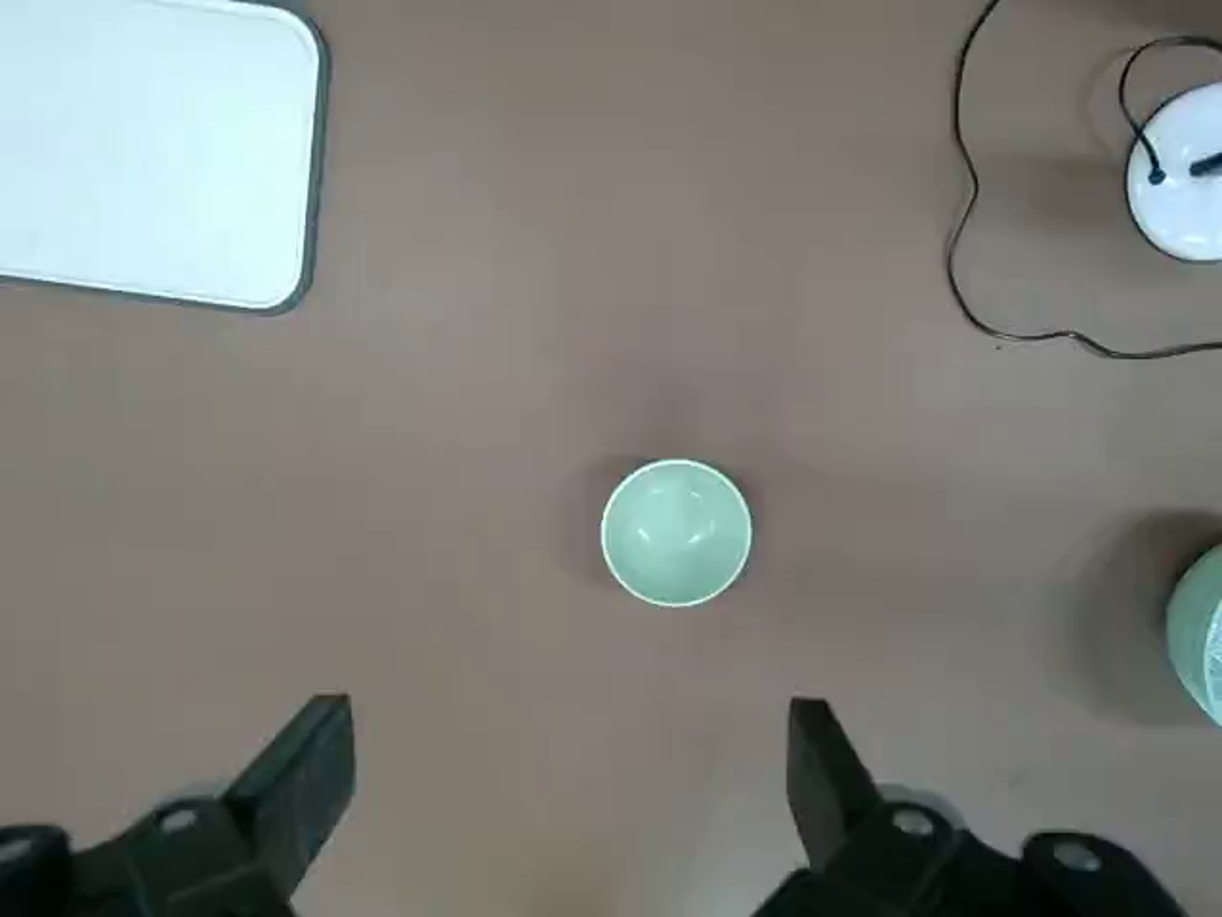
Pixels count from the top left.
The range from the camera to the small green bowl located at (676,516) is 0.634 m.
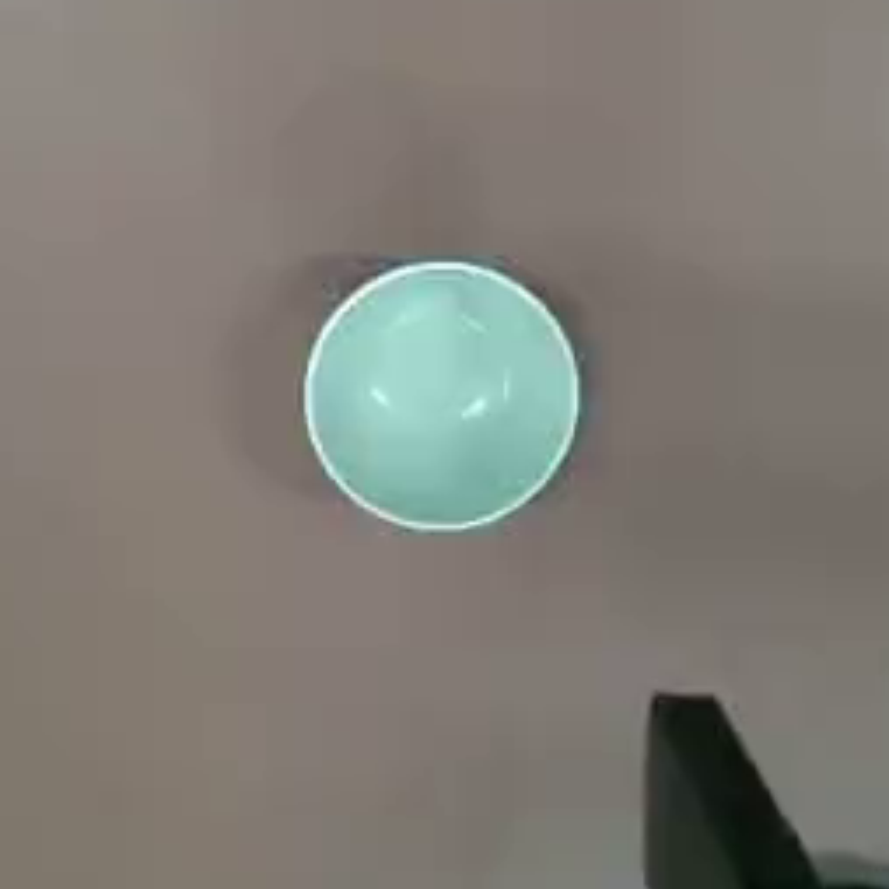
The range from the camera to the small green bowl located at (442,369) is 0.637 m.
